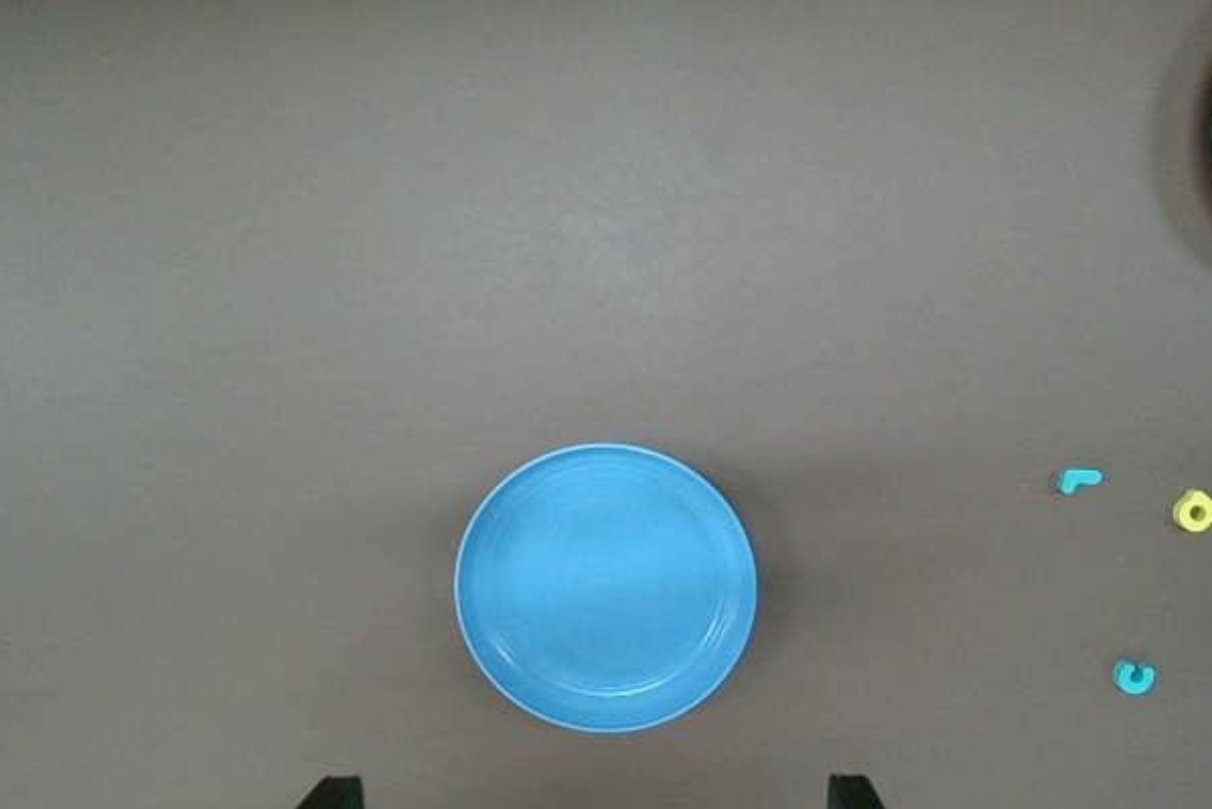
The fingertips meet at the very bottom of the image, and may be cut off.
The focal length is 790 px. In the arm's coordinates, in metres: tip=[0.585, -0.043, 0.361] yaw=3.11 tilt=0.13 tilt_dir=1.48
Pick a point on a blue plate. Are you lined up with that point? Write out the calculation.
Blue plate: pixel (604, 582)
Spot straight below the gripper: (636, 473)
Offset right in the picture ≈ -0.024 m
Offset up in the picture ≈ -0.075 m
Picture right, in the arm's axes = (cos(yaw), sin(yaw)) = (cos(3.11), sin(3.11)) = (-1.000, 0.032)
Picture up, in the arm's axes = (-sin(yaw), cos(yaw)) = (-0.032, -1.000)
Move = offset right * picture right + offset up * picture up = -0.024 * (-1.000, 0.032) + (-0.075) * (-0.032, -1.000) = (0.026, 0.074) m
Target = tip + move = (0.585, -0.043) + (0.026, 0.074) = (0.611, 0.031) m
Length of the move = sqrt(0.026^2 + 0.074^2) = 0.078 m
Lined up (within 0.02 m)? 0.078 >= 0.02, so no
